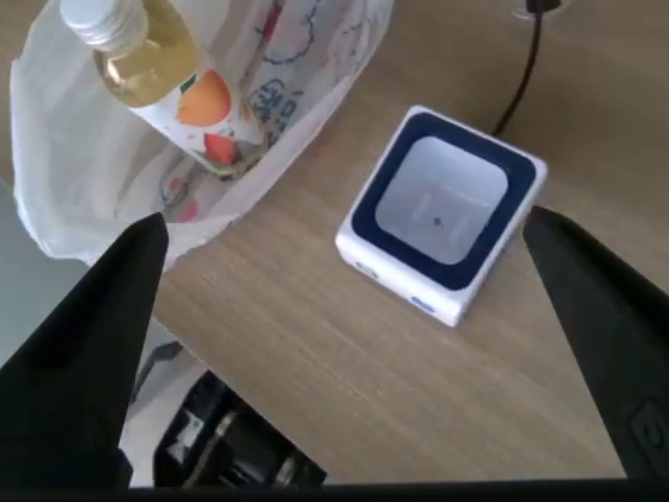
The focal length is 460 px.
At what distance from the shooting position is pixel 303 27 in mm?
399

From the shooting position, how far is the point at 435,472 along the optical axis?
0.311 metres

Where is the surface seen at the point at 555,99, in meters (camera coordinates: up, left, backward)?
(0.114, -0.165, -0.349)

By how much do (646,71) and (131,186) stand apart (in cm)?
41.5

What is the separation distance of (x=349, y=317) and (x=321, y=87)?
0.637 feet

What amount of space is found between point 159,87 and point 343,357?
222mm

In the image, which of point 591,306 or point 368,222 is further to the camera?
point 368,222

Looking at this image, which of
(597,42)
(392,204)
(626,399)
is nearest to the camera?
(626,399)

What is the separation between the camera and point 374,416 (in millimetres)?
327

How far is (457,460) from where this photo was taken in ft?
1.015

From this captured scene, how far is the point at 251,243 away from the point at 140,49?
0.173 m

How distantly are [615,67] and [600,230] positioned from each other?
0.416ft

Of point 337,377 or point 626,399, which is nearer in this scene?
point 626,399

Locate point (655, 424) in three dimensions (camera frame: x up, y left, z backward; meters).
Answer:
(-0.028, -0.052, -0.077)

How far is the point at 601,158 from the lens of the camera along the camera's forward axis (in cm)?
33.3

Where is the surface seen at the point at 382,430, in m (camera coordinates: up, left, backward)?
(-0.127, -0.034, -0.324)

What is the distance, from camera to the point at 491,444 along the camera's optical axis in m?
0.307

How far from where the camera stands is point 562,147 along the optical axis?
0.340m

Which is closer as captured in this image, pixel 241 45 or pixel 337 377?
pixel 337 377

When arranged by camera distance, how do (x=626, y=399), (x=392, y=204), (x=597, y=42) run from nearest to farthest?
(x=626, y=399), (x=392, y=204), (x=597, y=42)

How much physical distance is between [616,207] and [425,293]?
152 mm

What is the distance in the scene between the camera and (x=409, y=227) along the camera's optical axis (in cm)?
29.0

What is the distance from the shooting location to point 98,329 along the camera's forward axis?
7.9cm
